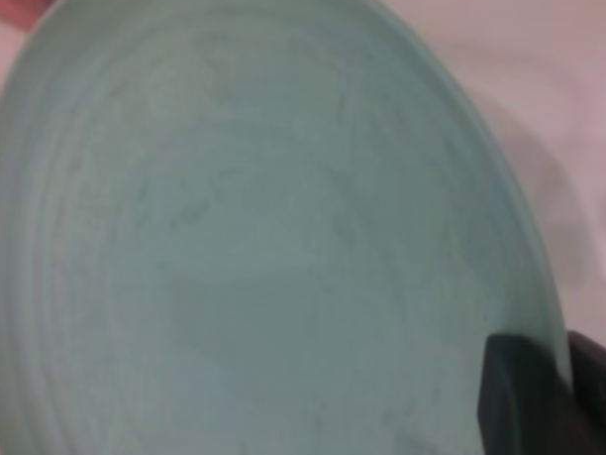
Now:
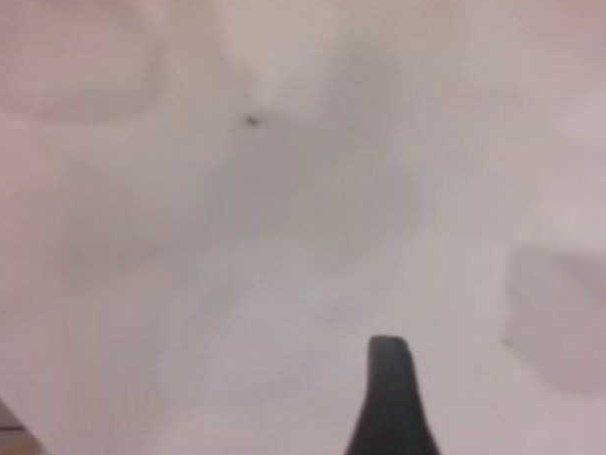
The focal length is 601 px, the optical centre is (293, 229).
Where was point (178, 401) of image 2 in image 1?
out of view
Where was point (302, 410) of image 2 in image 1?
out of view
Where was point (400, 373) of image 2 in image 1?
on the gripper
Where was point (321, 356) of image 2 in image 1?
out of view
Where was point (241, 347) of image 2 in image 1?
out of view
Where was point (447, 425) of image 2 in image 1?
out of view
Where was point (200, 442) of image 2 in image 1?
out of view
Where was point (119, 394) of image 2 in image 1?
out of view
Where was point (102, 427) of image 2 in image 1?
out of view
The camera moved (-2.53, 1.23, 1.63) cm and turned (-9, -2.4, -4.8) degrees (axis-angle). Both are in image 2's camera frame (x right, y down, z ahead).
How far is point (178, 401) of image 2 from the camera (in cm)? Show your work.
In image 1: out of view, so can't triangulate
Depth by eye ≈ 31.8 cm
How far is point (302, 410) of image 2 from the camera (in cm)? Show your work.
In image 1: out of view, so can't triangulate
Depth by eye ≈ 28.5 cm
